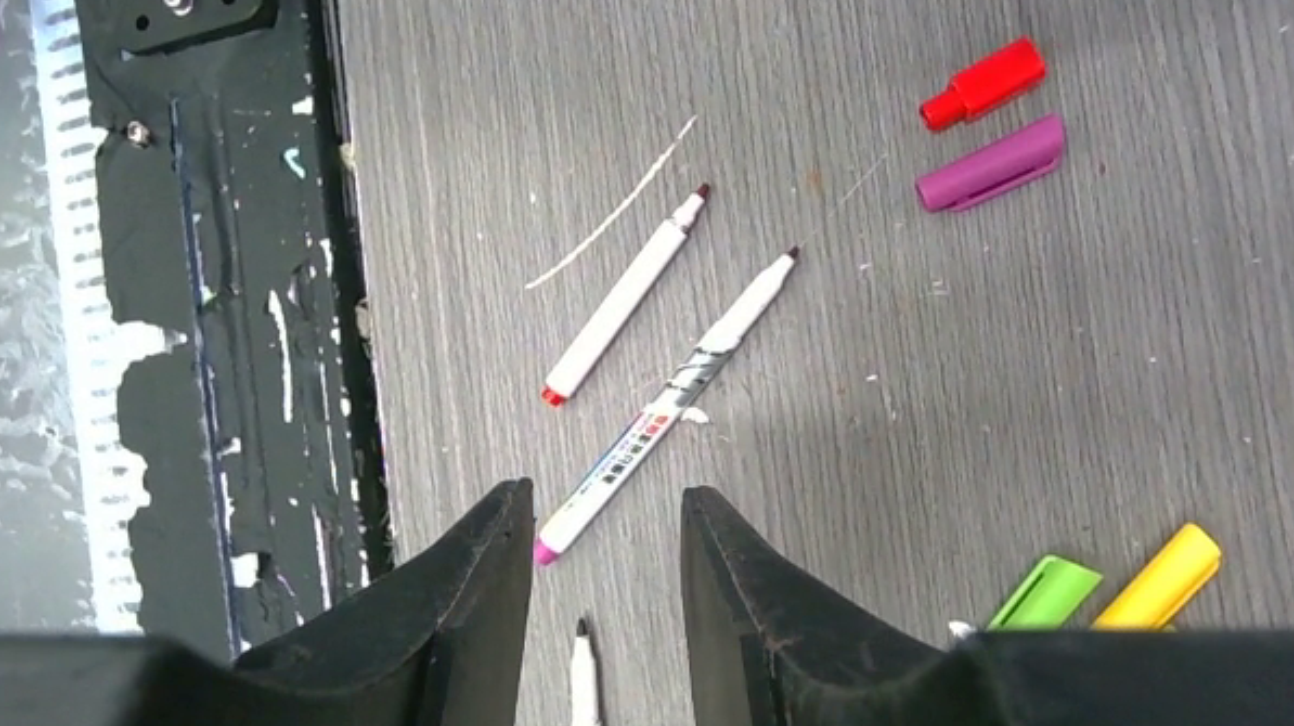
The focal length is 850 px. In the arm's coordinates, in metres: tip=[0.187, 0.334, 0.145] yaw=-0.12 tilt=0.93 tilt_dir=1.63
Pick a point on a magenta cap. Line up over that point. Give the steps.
Magenta cap: pixel (1021, 157)
Going straight down, the gripper lands at: (704, 467)
Gap right in the image: about 0.094 m
Gap up in the image: about 0.090 m
Image right, in the arm's axes = (cos(yaw), sin(yaw)) = (cos(-0.12), sin(-0.12)) = (0.993, -0.120)
Image up, in the arm's axes = (-sin(yaw), cos(yaw)) = (0.120, 0.993)
Move = gap right * image right + gap up * image up = 0.094 * (0.993, -0.120) + 0.090 * (0.120, 0.993) = (0.104, 0.078) m
Goal = tip + move = (0.187, 0.334) + (0.104, 0.078) = (0.291, 0.412) m
Distance to move = sqrt(0.104^2 + 0.078^2) = 0.130 m
Lined up already (within 0.02 m)? 0.130 >= 0.02, so no
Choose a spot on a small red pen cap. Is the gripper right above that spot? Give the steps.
Small red pen cap: pixel (1011, 70)
Going straight down, the gripper lands at: (704, 467)
Gap right in the image: about 0.092 m
Gap up in the image: about 0.115 m
Image right, in the arm's axes = (cos(yaw), sin(yaw)) = (cos(-0.12), sin(-0.12)) = (0.993, -0.120)
Image up, in the arm's axes = (-sin(yaw), cos(yaw)) = (0.120, 0.993)
Move = gap right * image right + gap up * image up = 0.092 * (0.993, -0.120) + 0.115 * (0.120, 0.993) = (0.105, 0.103) m
Goal = tip + move = (0.187, 0.334) + (0.105, 0.103) = (0.292, 0.437) m
Distance to move = sqrt(0.105^2 + 0.103^2) = 0.147 m
Lined up (within 0.02 m)? 0.147 >= 0.02, so no
